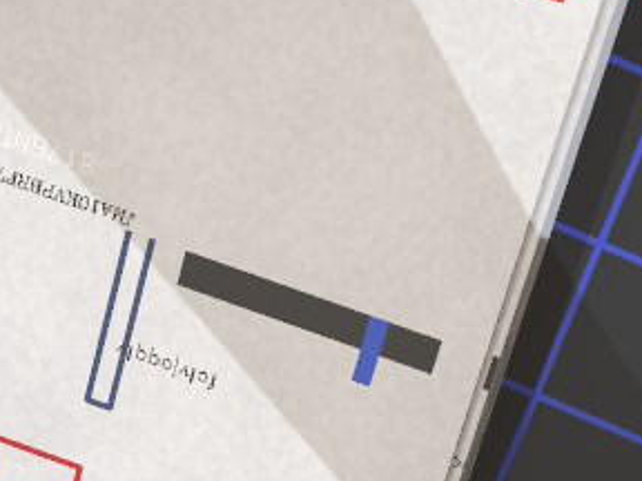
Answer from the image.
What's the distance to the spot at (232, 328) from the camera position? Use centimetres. Estimated at 9.0 centimetres.
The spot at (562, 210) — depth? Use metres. Roughly 0.090 metres from the viewpoint.
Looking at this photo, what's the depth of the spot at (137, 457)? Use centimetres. Looks like 9.4 centimetres.
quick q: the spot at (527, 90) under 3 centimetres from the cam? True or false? False.
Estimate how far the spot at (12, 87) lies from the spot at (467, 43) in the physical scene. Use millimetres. That's roughly 36 millimetres.
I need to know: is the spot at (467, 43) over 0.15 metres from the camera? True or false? False.
